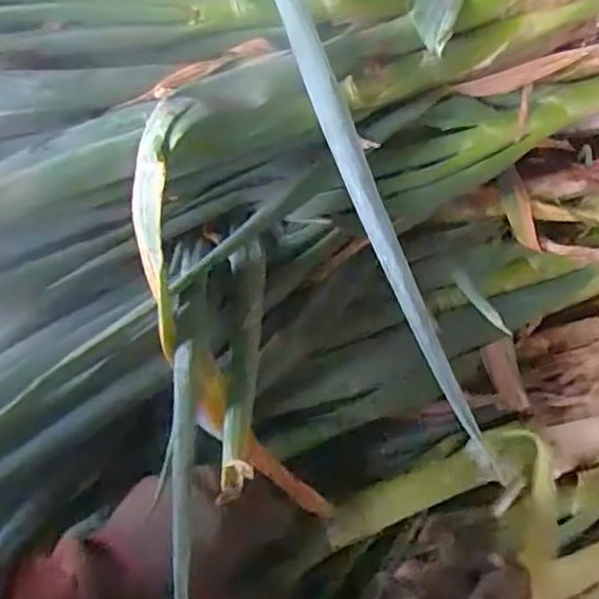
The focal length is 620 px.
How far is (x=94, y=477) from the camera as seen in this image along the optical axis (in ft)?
1.431

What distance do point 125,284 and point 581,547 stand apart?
367 mm

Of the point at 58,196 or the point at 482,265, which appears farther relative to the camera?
the point at 482,265

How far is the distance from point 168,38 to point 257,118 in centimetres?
9.0

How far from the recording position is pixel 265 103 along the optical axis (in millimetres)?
368

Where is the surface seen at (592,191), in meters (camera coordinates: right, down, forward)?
(0.243, -0.089, 0.486)

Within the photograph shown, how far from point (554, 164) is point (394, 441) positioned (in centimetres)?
26.0

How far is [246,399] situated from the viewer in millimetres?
394

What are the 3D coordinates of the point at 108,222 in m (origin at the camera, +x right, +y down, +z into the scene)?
(-0.119, -0.051, 0.404)

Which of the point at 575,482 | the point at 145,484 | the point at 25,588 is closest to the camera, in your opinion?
the point at 25,588

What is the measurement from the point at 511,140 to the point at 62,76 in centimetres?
30.5

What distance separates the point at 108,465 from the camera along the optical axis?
43.5 centimetres

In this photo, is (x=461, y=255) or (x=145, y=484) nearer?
(x=145, y=484)

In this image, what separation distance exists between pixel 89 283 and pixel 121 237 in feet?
0.137

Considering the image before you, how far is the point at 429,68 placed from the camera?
0.387 meters

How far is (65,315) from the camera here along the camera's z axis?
0.444m

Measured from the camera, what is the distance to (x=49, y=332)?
0.447 meters

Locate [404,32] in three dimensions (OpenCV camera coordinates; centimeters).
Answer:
(6.9, -17.4, 37.8)

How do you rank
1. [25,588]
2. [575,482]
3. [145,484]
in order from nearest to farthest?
[25,588] < [145,484] < [575,482]

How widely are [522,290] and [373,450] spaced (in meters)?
0.173

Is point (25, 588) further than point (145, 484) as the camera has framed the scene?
No

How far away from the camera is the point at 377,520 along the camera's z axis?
45.2 cm

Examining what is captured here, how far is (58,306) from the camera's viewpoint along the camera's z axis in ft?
1.441
